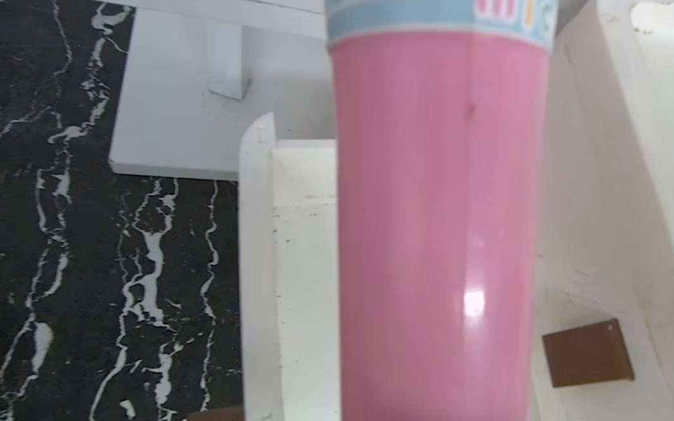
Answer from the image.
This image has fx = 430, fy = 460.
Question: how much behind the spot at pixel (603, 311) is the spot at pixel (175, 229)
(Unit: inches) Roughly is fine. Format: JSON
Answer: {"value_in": 8}

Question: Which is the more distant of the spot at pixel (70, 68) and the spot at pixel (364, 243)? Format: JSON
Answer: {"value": "spot at pixel (70, 68)"}

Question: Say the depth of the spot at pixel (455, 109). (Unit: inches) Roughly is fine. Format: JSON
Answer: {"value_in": 2}

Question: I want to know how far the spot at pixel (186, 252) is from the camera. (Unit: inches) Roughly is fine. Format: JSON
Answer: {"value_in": 14}

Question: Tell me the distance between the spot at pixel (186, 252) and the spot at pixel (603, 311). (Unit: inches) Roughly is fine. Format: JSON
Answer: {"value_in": 11}

